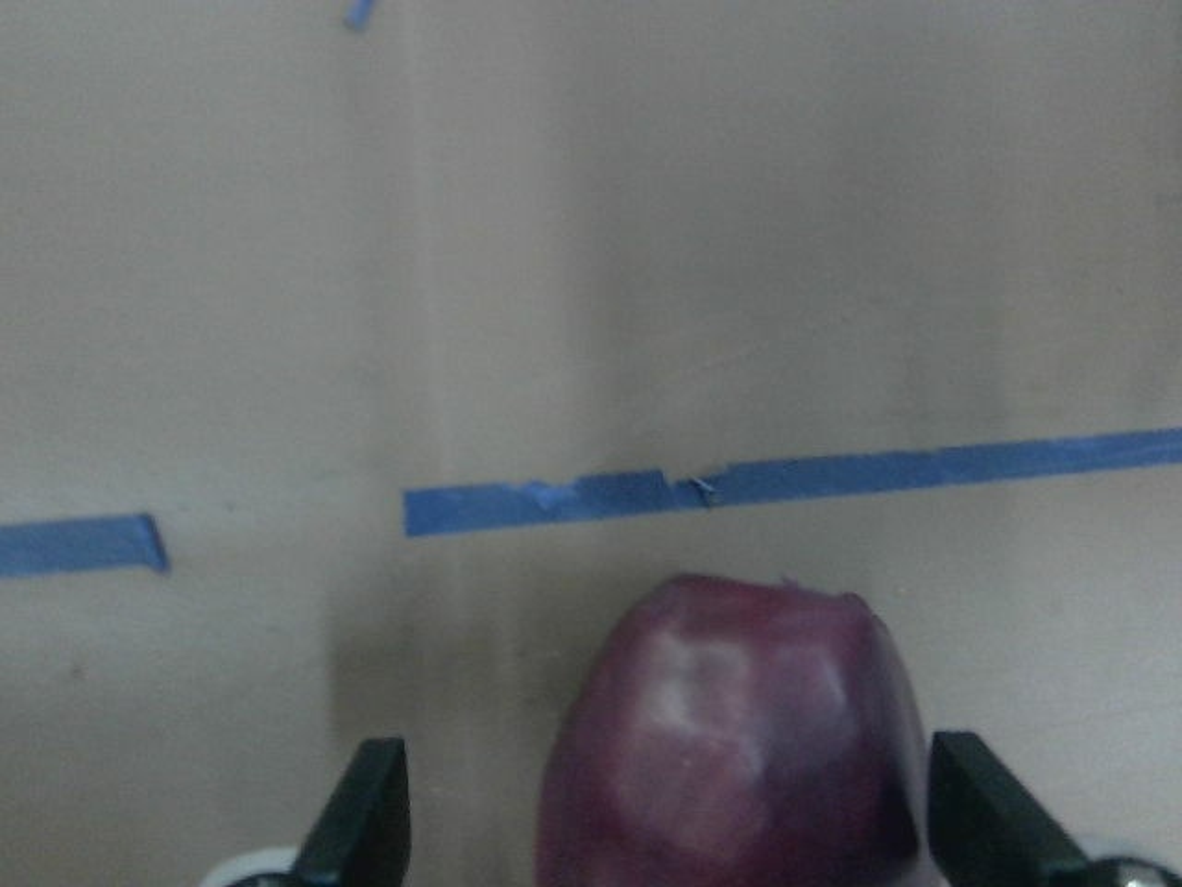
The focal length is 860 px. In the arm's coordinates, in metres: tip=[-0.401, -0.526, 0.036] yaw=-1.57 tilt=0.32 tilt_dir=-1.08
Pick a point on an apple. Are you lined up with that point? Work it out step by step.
Apple: at (739, 740)
Spot straight below the gripper: (662, 754)
Gap right in the picture ≈ 0.012 m
Gap up in the picture ≈ 0.004 m
Picture right, in the arm's axes = (cos(yaw), sin(yaw)) = (cos(-1.57), sin(-1.57)) = (0.001, -1.000)
Picture up, in the arm's axes = (-sin(yaw), cos(yaw)) = (1.000, 0.001)
Move = gap right × picture right + gap up × picture up = 0.012 × (0.001, -1.000) + 0.004 × (1.000, 0.001) = (0.004, -0.012) m
Goal = tip + move = (-0.401, -0.526) + (0.004, -0.012) = (-0.397, -0.538) m
Distance to move = √(0.004² + (-0.012)²) = 0.013 m
Lined up (within 0.02 m)? 0.013 < 0.02, so yes
